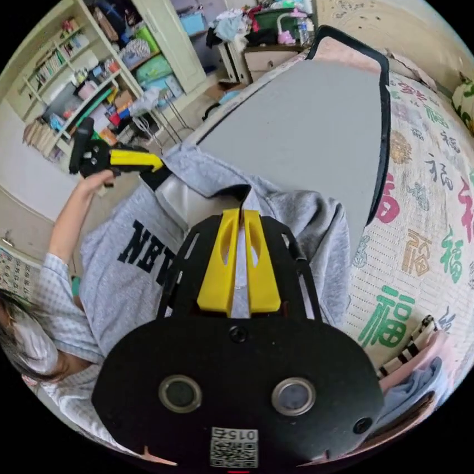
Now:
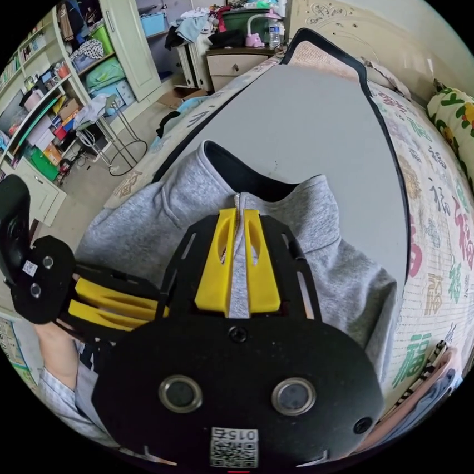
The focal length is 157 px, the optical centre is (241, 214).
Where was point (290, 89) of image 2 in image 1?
[304, 82]
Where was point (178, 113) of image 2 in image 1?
[219, 105]
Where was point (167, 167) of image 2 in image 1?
[205, 138]
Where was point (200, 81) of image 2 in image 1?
[240, 76]
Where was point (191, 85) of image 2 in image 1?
[233, 79]
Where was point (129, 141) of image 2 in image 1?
[179, 128]
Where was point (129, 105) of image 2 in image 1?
[178, 97]
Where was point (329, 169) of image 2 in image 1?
[310, 136]
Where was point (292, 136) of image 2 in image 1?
[290, 116]
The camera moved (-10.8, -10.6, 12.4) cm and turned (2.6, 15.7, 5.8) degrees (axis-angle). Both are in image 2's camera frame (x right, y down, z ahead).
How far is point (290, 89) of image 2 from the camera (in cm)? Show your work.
Match in image 1: (304, 82)
Lens distortion: too large to triangulate
Estimated depth ≈ 42.5 cm
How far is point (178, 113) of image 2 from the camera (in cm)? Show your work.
Match in image 1: (219, 105)
Lens distortion: too large to triangulate
Estimated depth ≈ 68.9 cm
